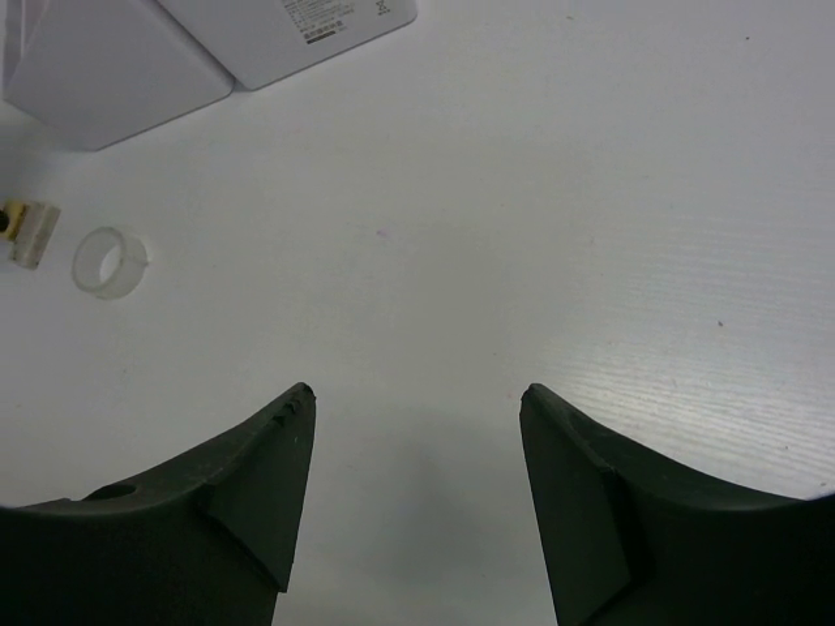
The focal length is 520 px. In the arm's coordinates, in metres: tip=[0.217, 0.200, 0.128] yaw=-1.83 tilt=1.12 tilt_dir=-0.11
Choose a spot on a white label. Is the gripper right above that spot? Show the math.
White label: at (317, 18)
Spot straight below the gripper: (496, 423)
Offset right in the image ≈ -0.101 m
Offset up in the image ≈ 0.264 m
Image right, in the arm's axes = (cos(yaw), sin(yaw)) = (cos(-1.83), sin(-1.83)) = (-0.256, -0.967)
Image up, in the arm's axes = (-sin(yaw), cos(yaw)) = (0.967, -0.256)
Move = offset right × image right + offset up × image up = -0.101 × (-0.256, -0.967) + 0.264 × (0.967, -0.256) = (0.281, 0.030) m
Goal = tip + move = (0.217, 0.200) + (0.281, 0.030) = (0.498, 0.230) m
Distance to move = √(0.281² + 0.030²) = 0.283 m
Lined up (within 0.02 m)? 0.283 ≥ 0.02, so no
